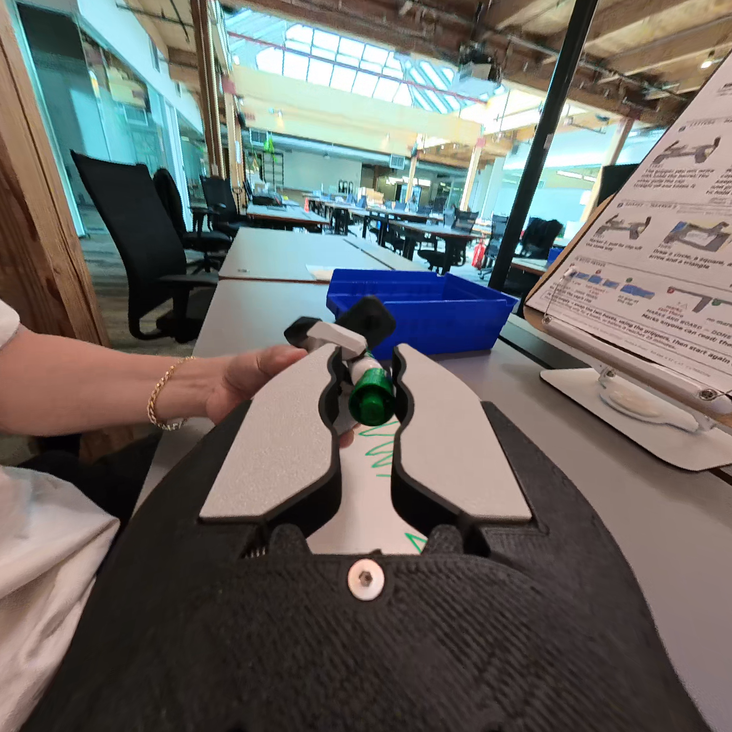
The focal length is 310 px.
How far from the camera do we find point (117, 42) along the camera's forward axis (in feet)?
13.204

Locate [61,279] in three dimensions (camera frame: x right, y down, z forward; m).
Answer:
(-0.690, -0.196, 0.696)

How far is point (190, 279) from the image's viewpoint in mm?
1120

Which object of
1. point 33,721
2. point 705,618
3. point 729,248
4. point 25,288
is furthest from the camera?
point 25,288

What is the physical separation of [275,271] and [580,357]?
822mm

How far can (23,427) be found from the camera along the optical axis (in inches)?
10.74

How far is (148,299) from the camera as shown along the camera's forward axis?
4.045 feet

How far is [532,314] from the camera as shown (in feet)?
1.586

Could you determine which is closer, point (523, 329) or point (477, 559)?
point (477, 559)

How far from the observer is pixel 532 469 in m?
0.073

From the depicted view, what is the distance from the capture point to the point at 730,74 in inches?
15.24

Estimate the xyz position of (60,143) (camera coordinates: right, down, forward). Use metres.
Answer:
(-3.786, -2.755, 3.810)

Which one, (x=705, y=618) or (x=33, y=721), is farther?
(x=705, y=618)

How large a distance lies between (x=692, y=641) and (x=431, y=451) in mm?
279

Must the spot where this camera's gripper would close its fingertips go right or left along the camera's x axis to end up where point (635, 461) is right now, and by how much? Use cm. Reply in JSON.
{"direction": "right", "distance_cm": 31.0}

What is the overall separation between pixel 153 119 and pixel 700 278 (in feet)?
23.085

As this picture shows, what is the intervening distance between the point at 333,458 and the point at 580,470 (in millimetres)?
361

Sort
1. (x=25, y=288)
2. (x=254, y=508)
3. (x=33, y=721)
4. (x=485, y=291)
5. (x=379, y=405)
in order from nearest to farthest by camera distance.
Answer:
(x=33, y=721) → (x=254, y=508) → (x=379, y=405) → (x=485, y=291) → (x=25, y=288)

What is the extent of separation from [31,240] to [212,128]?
4956 millimetres

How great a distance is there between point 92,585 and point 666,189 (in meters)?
0.741

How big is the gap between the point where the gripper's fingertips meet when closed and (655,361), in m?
0.374

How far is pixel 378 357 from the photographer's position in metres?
0.488

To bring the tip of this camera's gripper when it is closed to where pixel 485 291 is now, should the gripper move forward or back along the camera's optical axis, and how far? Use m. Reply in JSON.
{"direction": "forward", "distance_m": 0.472}

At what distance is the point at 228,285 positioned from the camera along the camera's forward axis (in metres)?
0.762

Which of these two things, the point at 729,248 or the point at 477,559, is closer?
the point at 477,559

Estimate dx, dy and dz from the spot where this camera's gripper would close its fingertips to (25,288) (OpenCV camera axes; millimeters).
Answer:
(-729, -158, 513)

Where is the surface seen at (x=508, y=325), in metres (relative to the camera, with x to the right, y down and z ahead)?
(0.355, -0.102, 0.765)
